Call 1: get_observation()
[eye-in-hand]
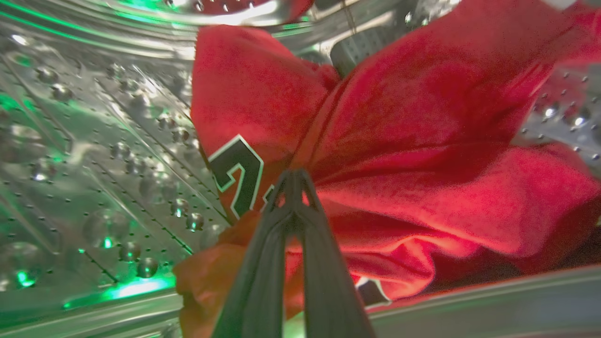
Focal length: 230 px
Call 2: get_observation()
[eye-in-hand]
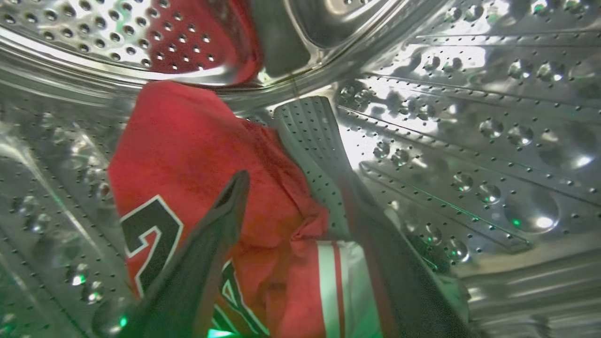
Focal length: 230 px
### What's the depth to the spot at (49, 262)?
From the lens, the spot at (49, 262) is about 15.7 centimeters away.

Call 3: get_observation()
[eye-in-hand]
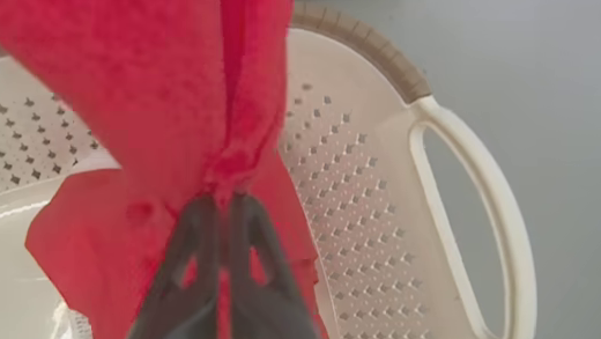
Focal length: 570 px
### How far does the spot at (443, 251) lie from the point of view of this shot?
From where the picture was taken, the spot at (443, 251) is about 26.3 centimeters away.

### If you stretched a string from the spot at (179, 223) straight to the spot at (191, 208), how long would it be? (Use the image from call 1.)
The straight-line distance between the spot at (179, 223) and the spot at (191, 208) is 1.5 centimeters.

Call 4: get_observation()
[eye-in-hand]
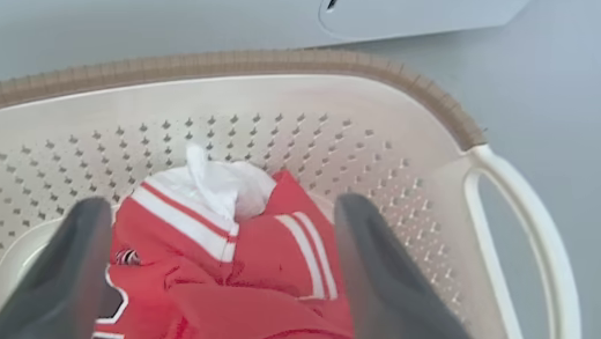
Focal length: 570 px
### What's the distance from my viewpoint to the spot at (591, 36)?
Relative to the camera, the spot at (591, 36) sits at a depth of 51.1 centimeters.

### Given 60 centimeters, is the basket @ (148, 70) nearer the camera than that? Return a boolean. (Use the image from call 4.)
true

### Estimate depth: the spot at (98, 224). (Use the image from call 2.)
From where the picture was taken, the spot at (98, 224) is about 18.3 centimeters away.

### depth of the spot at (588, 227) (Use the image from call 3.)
From the lens, the spot at (588, 227) is about 44.7 centimeters away.

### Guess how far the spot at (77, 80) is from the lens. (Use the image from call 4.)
Looking through the camera, the spot at (77, 80) is about 25.6 centimeters away.

